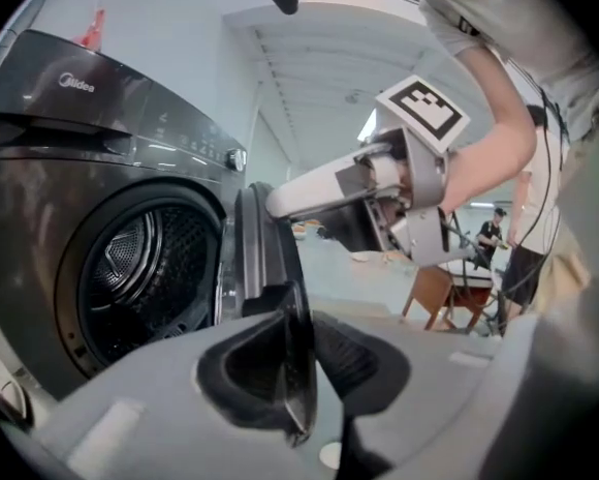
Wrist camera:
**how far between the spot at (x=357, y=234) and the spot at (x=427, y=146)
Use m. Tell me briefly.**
Straight-line distance, the spot at (x=357, y=234) to the spot at (x=427, y=146): 0.103m.

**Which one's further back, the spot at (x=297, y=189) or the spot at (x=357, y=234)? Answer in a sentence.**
Of the spot at (x=297, y=189) and the spot at (x=357, y=234), the one with the larger depth is the spot at (x=357, y=234).

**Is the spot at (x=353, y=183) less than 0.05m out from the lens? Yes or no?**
No.

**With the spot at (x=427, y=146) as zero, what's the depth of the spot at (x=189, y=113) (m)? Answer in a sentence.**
Depth-wise, the spot at (x=189, y=113) exceeds the spot at (x=427, y=146) by 0.125m.

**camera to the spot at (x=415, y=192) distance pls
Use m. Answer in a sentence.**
From the viewpoint of this photo, the spot at (x=415, y=192) is 0.096m away.

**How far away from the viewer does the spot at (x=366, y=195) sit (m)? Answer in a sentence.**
By my estimate, the spot at (x=366, y=195) is 0.107m from the camera.

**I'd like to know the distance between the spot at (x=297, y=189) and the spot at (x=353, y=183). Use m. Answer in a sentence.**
The segment joining the spot at (x=297, y=189) and the spot at (x=353, y=183) has a length of 0.041m.

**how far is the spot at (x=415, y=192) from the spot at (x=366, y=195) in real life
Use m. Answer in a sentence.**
The spot at (x=366, y=195) and the spot at (x=415, y=192) sit about 0.037m from each other.

